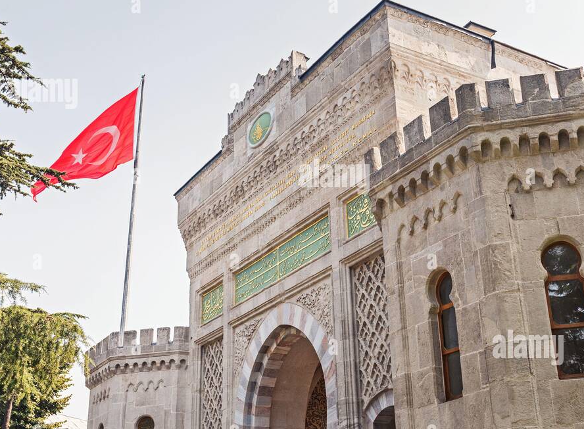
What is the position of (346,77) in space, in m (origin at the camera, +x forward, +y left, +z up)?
(13.16, -1.02, 2.57)

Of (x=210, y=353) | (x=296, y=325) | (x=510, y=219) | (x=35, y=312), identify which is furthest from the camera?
(x=210, y=353)

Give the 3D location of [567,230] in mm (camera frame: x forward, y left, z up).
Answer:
(7486, -2978, -178)

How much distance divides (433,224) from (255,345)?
23.4ft

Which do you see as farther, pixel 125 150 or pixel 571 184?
pixel 125 150

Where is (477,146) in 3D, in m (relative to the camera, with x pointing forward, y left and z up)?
(7.94, -2.11, 0.77)

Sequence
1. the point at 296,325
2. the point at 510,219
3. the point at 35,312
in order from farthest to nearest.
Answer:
1. the point at 296,325
2. the point at 35,312
3. the point at 510,219

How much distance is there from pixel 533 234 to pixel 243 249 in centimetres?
920

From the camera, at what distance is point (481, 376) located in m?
7.29

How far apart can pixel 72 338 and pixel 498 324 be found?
6932 millimetres

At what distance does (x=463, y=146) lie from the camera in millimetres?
8076

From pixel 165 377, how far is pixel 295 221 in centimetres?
732

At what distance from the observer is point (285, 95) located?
1523cm

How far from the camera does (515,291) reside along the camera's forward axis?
7.33 metres

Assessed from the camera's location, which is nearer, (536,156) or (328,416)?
(536,156)

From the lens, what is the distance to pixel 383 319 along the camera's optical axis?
1132 cm

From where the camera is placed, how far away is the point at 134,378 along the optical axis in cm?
1919

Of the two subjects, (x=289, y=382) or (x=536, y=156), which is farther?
(x=289, y=382)

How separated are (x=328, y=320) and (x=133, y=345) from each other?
8.52 metres

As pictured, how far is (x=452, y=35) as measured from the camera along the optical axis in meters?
13.0

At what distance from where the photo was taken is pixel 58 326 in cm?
1102

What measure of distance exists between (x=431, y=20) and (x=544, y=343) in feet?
24.6

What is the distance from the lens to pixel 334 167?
43.3ft
